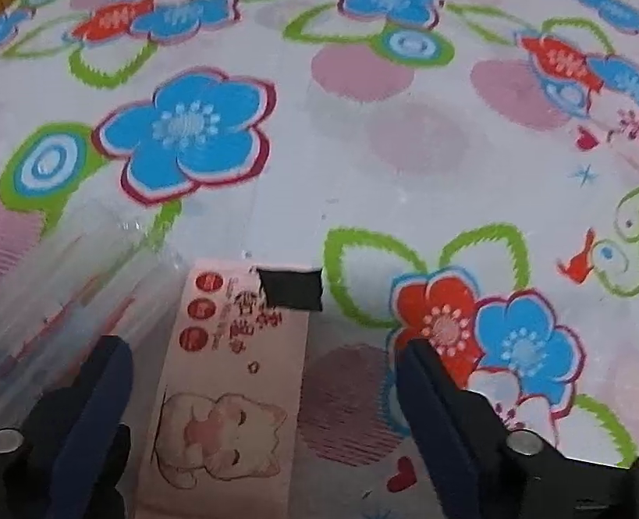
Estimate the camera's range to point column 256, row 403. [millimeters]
124 mm
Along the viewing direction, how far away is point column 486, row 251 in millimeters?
168 mm
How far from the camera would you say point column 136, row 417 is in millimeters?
126 mm
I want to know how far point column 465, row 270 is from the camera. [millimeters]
163 mm
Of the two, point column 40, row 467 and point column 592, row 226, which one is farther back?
point column 592, row 226
